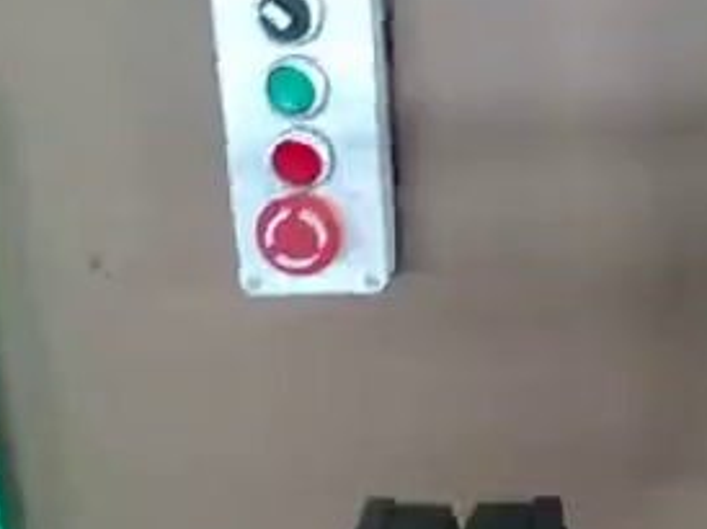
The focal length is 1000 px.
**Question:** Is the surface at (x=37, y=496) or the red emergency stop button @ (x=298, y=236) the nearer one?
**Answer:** The red emergency stop button @ (x=298, y=236).

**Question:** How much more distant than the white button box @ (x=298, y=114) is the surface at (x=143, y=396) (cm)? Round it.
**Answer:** 15 cm.

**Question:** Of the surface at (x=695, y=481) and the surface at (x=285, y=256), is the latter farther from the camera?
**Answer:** No.

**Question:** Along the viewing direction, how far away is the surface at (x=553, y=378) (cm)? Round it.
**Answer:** 56 cm.

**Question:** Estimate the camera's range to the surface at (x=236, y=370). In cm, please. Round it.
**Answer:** 59 cm.

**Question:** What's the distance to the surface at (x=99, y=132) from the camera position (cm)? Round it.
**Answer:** 56 cm.

